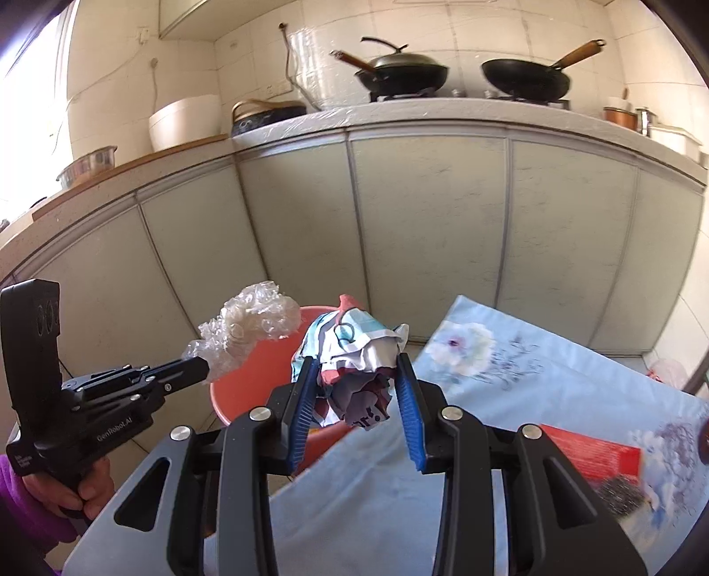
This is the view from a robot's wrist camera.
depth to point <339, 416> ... 4.4 inches
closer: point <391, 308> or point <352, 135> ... point <352, 135>
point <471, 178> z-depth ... 22.4 inches
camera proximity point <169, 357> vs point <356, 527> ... point <356, 527>
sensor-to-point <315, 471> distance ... 7.9 inches
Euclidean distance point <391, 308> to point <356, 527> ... 28.8 inches
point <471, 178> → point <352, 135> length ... 12.1 inches
